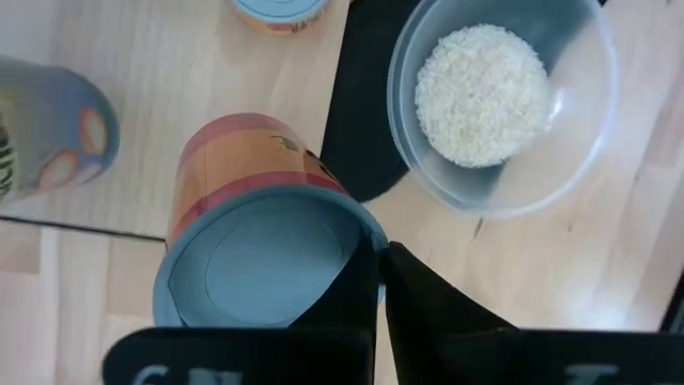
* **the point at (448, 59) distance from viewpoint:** 0.24 metres.
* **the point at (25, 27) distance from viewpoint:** 0.18 metres.
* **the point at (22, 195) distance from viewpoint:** 0.15 metres.
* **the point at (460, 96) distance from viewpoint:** 0.25 metres.
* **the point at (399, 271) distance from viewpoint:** 0.08 metres.
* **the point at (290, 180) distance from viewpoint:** 0.10 metres.
